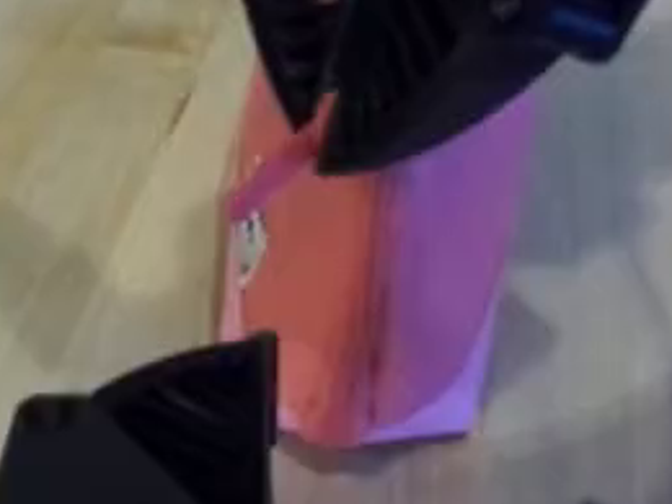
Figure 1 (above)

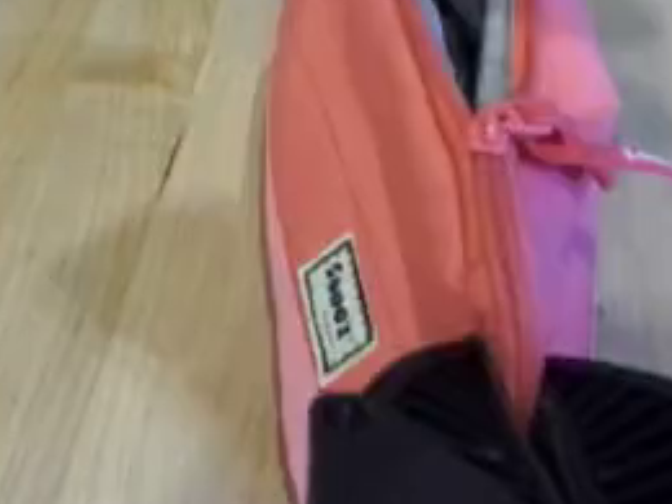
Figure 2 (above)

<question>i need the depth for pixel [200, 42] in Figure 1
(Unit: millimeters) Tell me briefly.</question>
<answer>The depth of pixel [200, 42] in Figure 1 is 400 millimetres.</answer>
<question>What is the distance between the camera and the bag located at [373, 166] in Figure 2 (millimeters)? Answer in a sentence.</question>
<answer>The image puts the bag located at [373, 166] in Figure 2 at a depth of 213 millimetres.</answer>
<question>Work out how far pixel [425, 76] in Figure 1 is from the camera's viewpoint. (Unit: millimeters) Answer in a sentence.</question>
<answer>The range from the camera to pixel [425, 76] in Figure 1 is 157 millimetres.</answer>
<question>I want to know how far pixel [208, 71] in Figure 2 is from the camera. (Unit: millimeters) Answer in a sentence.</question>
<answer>From where the picture was taken, pixel [208, 71] in Figure 2 is about 347 millimetres away.</answer>
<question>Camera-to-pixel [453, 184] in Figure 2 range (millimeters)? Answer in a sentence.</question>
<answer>From the lens, pixel [453, 184] in Figure 2 is about 196 millimetres away.</answer>
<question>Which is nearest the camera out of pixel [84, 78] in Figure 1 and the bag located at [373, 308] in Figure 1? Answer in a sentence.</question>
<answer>Measured from the camera, the closer of pixel [84, 78] in Figure 1 and the bag located at [373, 308] in Figure 1 is the bag located at [373, 308] in Figure 1.</answer>
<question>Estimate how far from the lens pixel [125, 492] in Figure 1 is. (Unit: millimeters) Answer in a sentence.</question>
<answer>The range from the camera to pixel [125, 492] in Figure 1 is 135 millimetres.</answer>
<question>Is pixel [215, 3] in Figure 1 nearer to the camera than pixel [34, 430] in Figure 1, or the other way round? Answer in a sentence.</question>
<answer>Between pixel [34, 430] in Figure 1 and pixel [215, 3] in Figure 1, the one closer to the camera is pixel [34, 430] in Figure 1.</answer>
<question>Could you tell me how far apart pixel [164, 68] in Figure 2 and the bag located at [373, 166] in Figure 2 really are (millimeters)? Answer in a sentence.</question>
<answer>Measured point to point, pixel [164, 68] in Figure 2 and the bag located at [373, 166] in Figure 2 are 159 millimetres apart.</answer>
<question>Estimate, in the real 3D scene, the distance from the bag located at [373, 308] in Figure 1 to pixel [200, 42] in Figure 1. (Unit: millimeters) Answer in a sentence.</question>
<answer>Taking depth into account, the bag located at [373, 308] in Figure 1 and pixel [200, 42] in Figure 1 are 202 millimetres apart.</answer>
